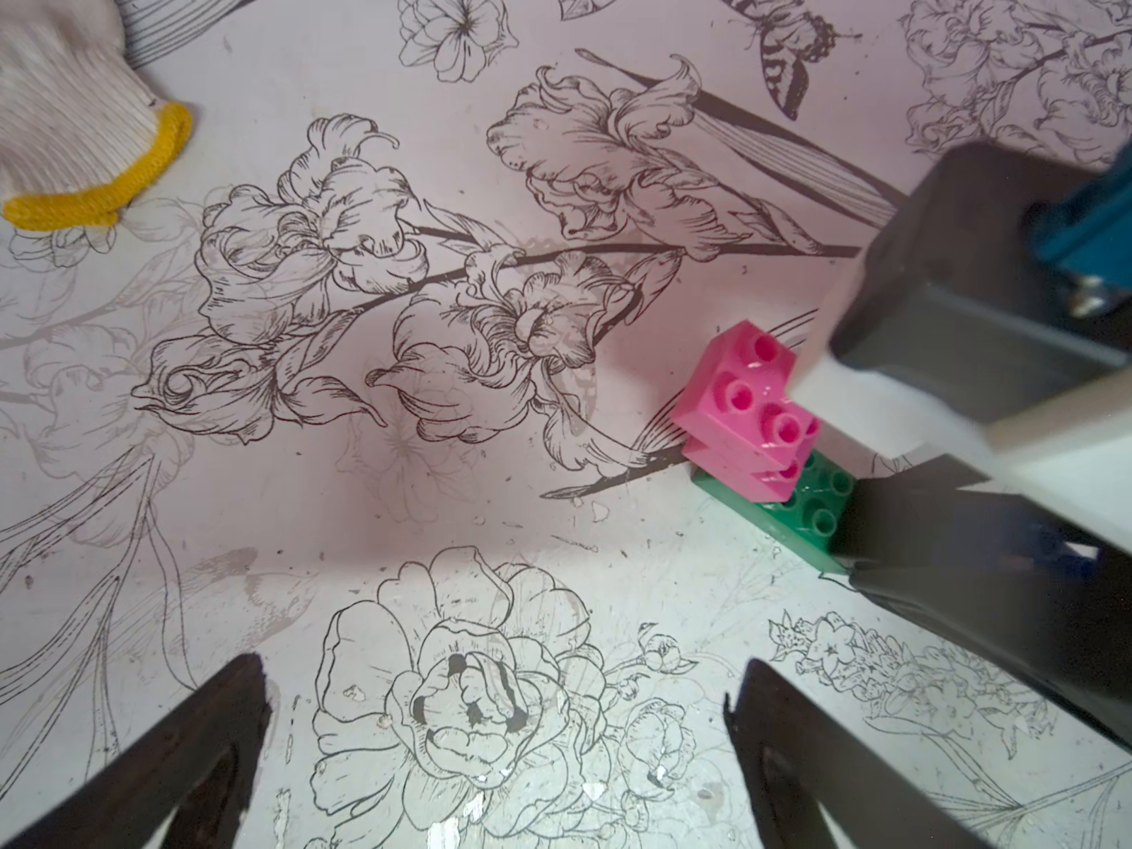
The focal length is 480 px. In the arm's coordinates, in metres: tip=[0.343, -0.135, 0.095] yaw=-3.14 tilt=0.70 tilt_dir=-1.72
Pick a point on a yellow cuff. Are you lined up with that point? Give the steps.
Yellow cuff: pixel (88, 207)
Spot straight below the gripper: (475, 612)
Error right in the image ~ -0.144 m
Error up in the image ~ 0.136 m
Image right, in the arm's axes = (cos(yaw), sin(yaw)) = (cos(-3.14), sin(-3.14)) = (-1.000, -0.002)
Image up, in the arm's axes = (-sin(yaw), cos(yaw)) = (0.002, -1.000)
Move = error right * image right + error up * image up = -0.144 * (-1.000, -0.002) + 0.136 * (0.002, -1.000) = (0.144, -0.136) m
New position = tip + move = (0.343, -0.135) + (0.144, -0.136) = (0.487, -0.271) m
Distance to move = sqrt(0.144**2 + (-0.136)**2) = 0.198 m
Lined up (within 0.02 m)? 0.198 >= 0.02, so no
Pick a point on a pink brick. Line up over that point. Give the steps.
Pink brick: pixel (734, 411)
Spot straight below the gripper: (475, 612)
Error right in the image ~ 0.070 m
Error up in the image ~ 0.060 m
Image right, in the arm's axes = (cos(yaw), sin(yaw)) = (cos(-3.14), sin(-3.14)) = (-1.000, -0.002)
Image up, in the arm's axes = (-sin(yaw), cos(yaw)) = (0.002, -1.000)
Move = error right * image right + error up * image up = 0.070 * (-1.000, -0.002) + 0.060 * (0.002, -1.000) = (-0.070, -0.060) m
New position = tip + move = (0.343, -0.135) + (-0.070, -0.060) = (0.273, -0.195) m
Distance to move = sqrt((-0.070)**2 + (-0.060)**2) = 0.092 m
Lined up before the move (within 0.02 m)? 0.092 >= 0.02, so no
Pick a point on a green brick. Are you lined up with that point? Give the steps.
Green brick: pixel (800, 523)
Spot straight below the gripper: (475, 612)
Error right in the image ~ 0.119 m
Error up in the image ~ 0.031 m
Image right, in the arm's axes = (cos(yaw), sin(yaw)) = (cos(-3.14), sin(-3.14)) = (-1.000, -0.002)
Image up, in the arm's axes = (-sin(yaw), cos(yaw)) = (0.002, -1.000)
Move = error right * image right + error up * image up = 0.119 * (-1.000, -0.002) + 0.031 * (0.002, -1.000) = (-0.119, -0.031) m
New position = tip + move = (0.343, -0.135) + (-0.119, -0.031) = (0.224, -0.166) m
Distance to move = sqrt((-0.119)**2 + (-0.031)**2) = 0.123 m
Lined up (within 0.02 m)? 0.123 >= 0.02, so no
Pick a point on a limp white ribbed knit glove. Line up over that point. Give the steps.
Limp white ribbed knit glove: pixel (3, 90)
Spot straight below the gripper: (475, 612)
Error right in the image ~ -0.184 m
Error up in the image ~ 0.182 m
Image right, in the arm's axes = (cos(yaw), sin(yaw)) = (cos(-3.14), sin(-3.14)) = (-1.000, -0.002)
Image up, in the arm's axes = (-sin(yaw), cos(yaw)) = (0.002, -1.000)
Move = error right * image right + error up * image up = -0.184 * (-1.000, -0.002) + 0.182 * (0.002, -1.000) = (0.184, -0.182) m
New position = tip + move = (0.343, -0.135) + (0.184, -0.182) = (0.527, -0.317) m
Distance to move = sqrt(0.184**2 + (-0.182)**2) = 0.259 m
Lined up before the move (within 0.02 m)? 0.259 >= 0.02, so no
